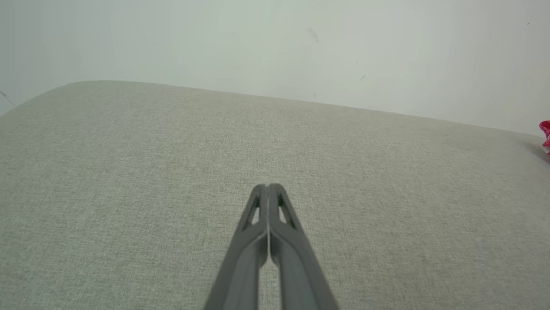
Question: Pixel (468, 270) and pixel (238, 31): how much farther off is the second one (mm)?
Answer: 410

Question: Which is further into the scene, pixel (183, 256) or pixel (405, 158)?
Answer: pixel (405, 158)

Question: Is pixel (245, 148) less than 200 mm from the camera?
Answer: No.

Question: Give me the depth of pixel (342, 32). (Unit: mm)
Answer: 617

Question: Range to pixel (395, 126) (mm)?
Answer: 383

Question: Could you work out the distance between pixel (342, 32) and pixel (245, 148) (mm)?
Answer: 496

